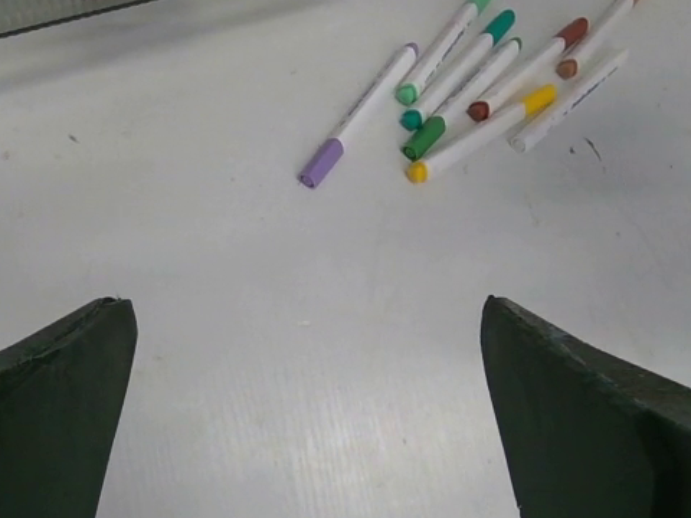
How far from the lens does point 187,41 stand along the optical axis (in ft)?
1.213

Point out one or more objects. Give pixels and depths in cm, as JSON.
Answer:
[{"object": "purple-capped marker", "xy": [360, 114], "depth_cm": 36.7}]

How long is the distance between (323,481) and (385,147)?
19.2 cm

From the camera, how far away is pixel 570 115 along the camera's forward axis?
41.8cm

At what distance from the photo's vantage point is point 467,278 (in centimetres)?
36.1

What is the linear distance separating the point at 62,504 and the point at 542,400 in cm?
8.5

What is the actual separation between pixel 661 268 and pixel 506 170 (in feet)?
0.371

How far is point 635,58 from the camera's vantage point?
44.8 cm

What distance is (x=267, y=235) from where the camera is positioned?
342 millimetres

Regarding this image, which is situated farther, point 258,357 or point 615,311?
point 615,311

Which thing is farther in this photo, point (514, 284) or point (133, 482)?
point (514, 284)

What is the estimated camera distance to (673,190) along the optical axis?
0.416m

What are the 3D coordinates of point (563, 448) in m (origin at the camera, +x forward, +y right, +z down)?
(0.104, 0.035, 0.031)

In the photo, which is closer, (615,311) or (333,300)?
(333,300)

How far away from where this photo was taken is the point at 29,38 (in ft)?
1.135

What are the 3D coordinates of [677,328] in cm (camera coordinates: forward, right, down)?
(38.3, 19.7, 4.1)

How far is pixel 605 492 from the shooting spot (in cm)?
8.9

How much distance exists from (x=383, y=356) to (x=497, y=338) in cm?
19.8
